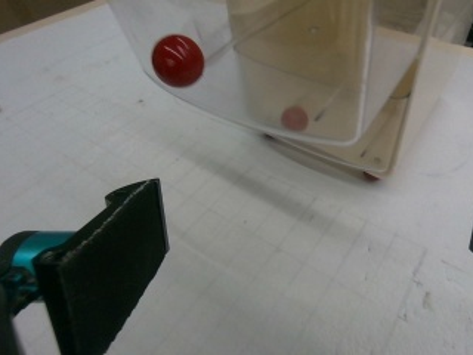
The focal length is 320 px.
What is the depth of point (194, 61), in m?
0.106
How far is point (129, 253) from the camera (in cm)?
7.4
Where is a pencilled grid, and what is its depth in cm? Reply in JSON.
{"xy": [283, 280], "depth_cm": 18.6}
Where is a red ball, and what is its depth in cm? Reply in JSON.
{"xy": [178, 61], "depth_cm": 10.4}
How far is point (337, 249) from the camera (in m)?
0.197
